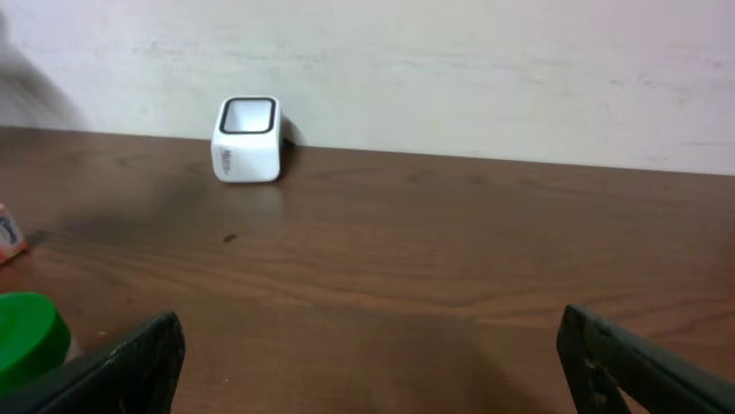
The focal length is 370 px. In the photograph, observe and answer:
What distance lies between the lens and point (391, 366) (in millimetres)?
271

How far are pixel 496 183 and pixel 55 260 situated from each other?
1.708 ft

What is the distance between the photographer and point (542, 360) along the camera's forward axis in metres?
0.276

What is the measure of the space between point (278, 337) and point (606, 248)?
0.349 m

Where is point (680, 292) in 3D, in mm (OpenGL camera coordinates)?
(293, -81, -342)

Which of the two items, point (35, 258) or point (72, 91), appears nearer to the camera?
point (35, 258)

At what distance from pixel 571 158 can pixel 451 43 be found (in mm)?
260

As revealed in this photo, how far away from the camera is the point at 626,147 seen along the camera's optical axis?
1.834 ft

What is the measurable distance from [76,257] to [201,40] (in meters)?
0.353

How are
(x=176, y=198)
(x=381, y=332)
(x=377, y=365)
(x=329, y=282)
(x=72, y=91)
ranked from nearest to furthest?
(x=377, y=365)
(x=381, y=332)
(x=329, y=282)
(x=176, y=198)
(x=72, y=91)

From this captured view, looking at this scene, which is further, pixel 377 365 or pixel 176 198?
pixel 176 198

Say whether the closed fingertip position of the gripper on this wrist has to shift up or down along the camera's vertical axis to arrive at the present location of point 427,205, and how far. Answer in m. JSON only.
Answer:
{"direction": "up", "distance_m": 0.035}

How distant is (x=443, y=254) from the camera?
383 mm

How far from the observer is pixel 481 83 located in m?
0.537

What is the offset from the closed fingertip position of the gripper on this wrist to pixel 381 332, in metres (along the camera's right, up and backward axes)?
(0.014, -0.066, -0.202)

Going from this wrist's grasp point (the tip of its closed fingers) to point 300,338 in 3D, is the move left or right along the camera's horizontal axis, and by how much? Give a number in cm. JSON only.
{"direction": "left", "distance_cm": 5.0}

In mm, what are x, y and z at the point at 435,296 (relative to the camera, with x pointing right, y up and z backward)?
(64, -81, -333)

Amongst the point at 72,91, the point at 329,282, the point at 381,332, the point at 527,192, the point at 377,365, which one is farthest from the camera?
the point at 72,91

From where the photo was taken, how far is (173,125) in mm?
632

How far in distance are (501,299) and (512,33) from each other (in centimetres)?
36.6

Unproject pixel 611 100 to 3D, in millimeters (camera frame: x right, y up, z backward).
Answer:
(353, 150, -527)

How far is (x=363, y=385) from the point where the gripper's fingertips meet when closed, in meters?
0.186

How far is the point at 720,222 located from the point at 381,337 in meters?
0.455

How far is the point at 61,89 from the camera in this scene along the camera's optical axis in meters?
0.622

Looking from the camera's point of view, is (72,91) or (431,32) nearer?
(431,32)

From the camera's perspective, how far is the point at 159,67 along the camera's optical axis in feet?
1.912

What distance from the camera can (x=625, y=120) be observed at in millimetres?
539
